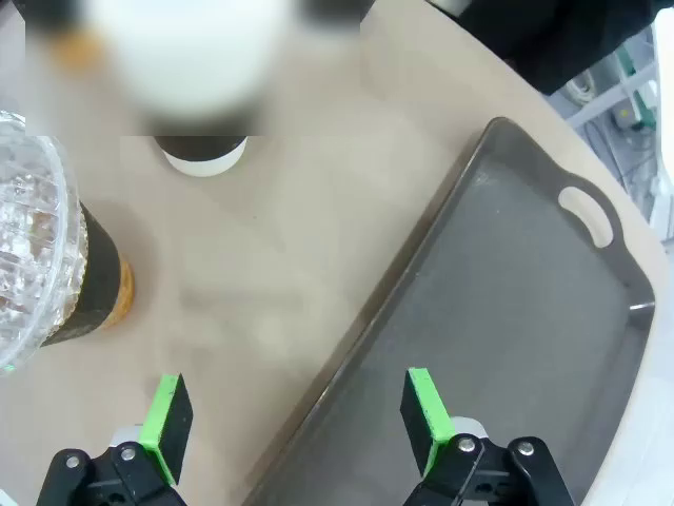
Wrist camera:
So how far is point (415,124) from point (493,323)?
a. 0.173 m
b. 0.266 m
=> a
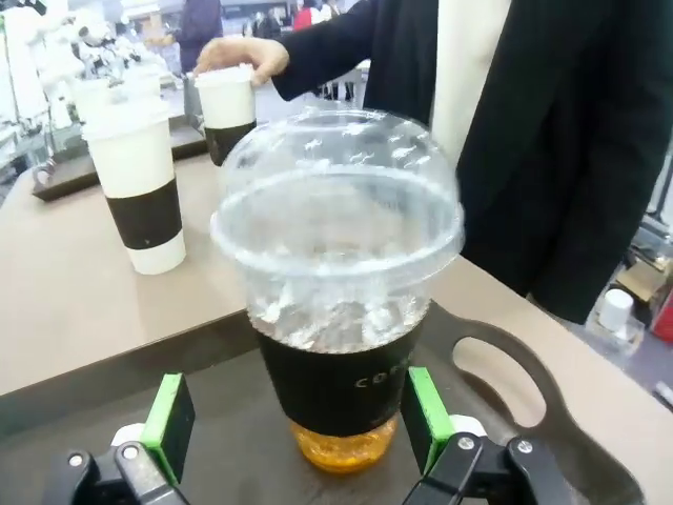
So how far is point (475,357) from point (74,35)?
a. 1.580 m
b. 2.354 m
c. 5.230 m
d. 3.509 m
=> b
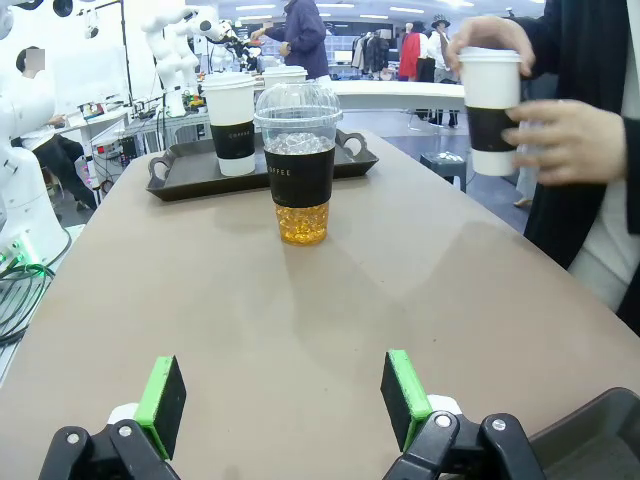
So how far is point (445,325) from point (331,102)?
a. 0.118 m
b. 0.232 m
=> b
